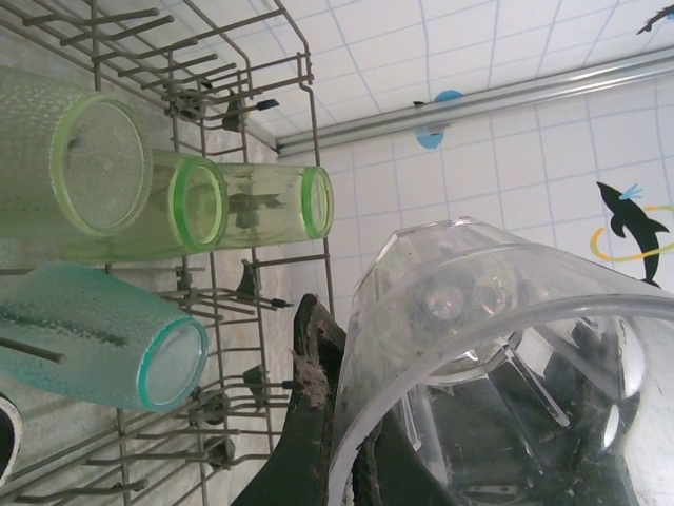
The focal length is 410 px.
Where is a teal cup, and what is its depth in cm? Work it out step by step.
Pixel: (127, 337)
Edges: (83, 401), (119, 279)
Size in pixels = √((119 − 83)² + (401 − 279)²) = 127 px
Physical size ≈ 6.9 cm
Distance = focal length × physical size / size in pixels = 410 × 6.9 / 127 = 22.3 cm
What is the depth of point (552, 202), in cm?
67.1
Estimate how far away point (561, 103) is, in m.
0.669
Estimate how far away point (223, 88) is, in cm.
44.1
